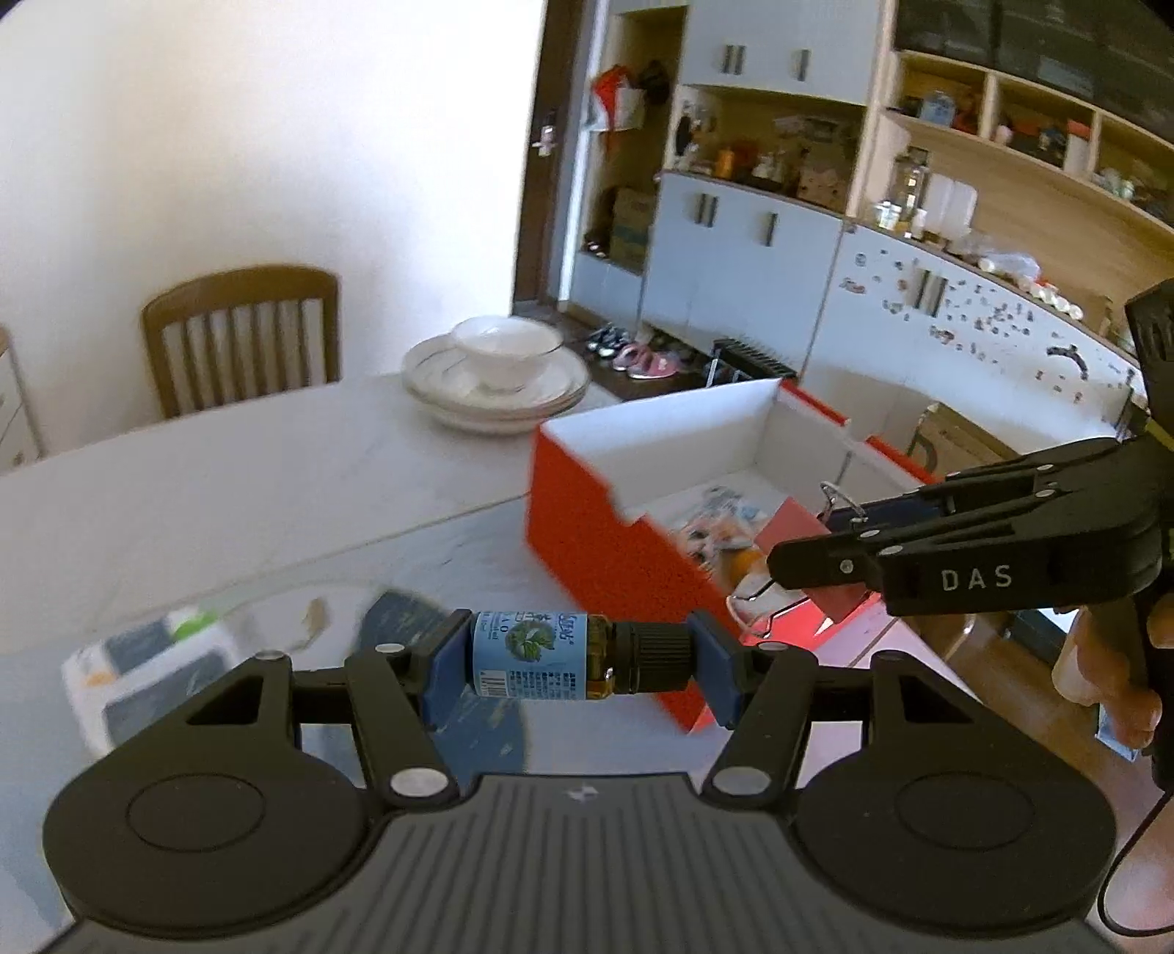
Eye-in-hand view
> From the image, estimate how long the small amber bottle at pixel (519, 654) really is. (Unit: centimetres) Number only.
5.4
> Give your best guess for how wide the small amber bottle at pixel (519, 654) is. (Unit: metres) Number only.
0.021
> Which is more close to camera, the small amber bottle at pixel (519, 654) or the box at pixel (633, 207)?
small amber bottle
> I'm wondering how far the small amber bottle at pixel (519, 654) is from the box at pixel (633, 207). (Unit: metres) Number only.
2.877
